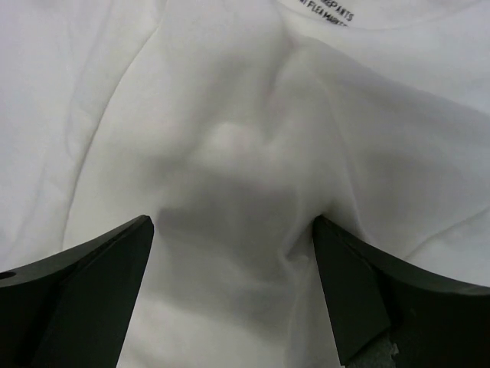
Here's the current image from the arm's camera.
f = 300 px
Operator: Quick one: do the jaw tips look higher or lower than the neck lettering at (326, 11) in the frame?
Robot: Lower
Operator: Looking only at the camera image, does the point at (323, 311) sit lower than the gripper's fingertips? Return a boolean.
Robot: True
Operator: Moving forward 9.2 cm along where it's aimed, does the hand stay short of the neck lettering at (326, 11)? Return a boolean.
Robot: False
